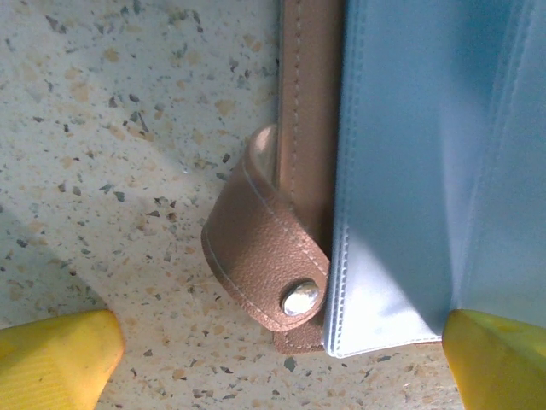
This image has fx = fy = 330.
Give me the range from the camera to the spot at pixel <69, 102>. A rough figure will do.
The spot at pixel <69, 102> sits about 3 inches away.
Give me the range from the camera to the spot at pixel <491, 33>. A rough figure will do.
The spot at pixel <491, 33> sits about 3 inches away.
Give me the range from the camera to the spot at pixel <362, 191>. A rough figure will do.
The spot at pixel <362, 191> sits about 3 inches away.
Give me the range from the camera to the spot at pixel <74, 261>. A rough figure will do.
The spot at pixel <74, 261> sits about 3 inches away.
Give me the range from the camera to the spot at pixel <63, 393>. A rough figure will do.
The spot at pixel <63, 393> sits about 3 inches away.
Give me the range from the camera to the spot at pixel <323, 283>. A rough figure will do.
The spot at pixel <323, 283> sits about 3 inches away.
